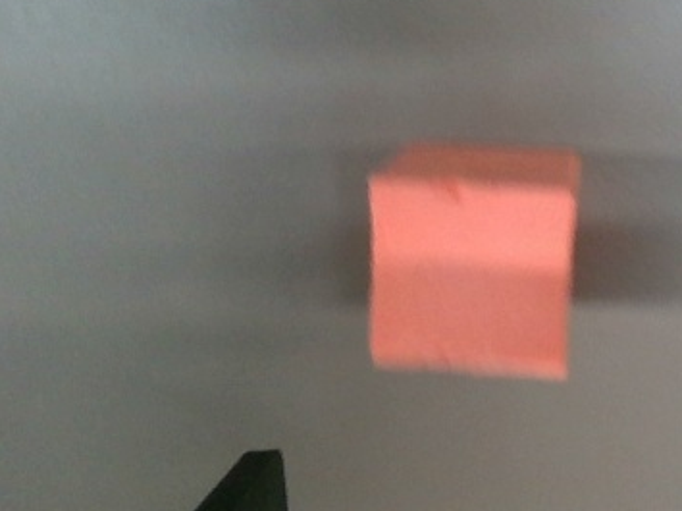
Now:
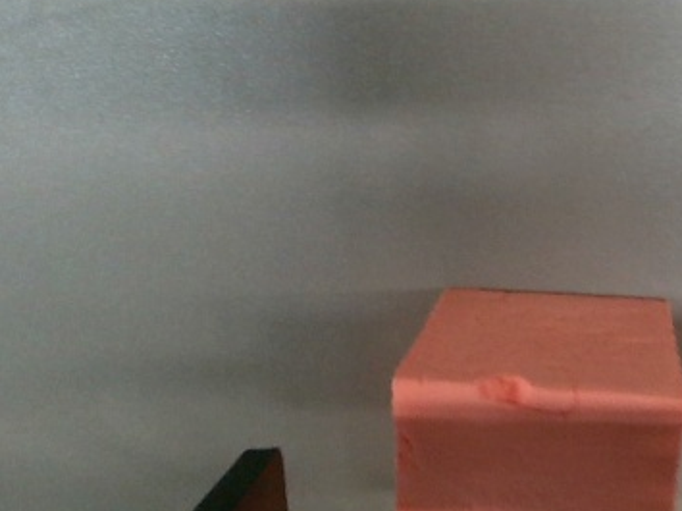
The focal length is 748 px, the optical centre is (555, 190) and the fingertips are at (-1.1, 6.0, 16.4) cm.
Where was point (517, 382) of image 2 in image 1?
[456, 180]
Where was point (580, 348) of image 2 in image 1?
[506, 166]
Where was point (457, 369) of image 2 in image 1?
[415, 170]
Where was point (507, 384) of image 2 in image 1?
[449, 181]
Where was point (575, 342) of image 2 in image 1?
[503, 163]
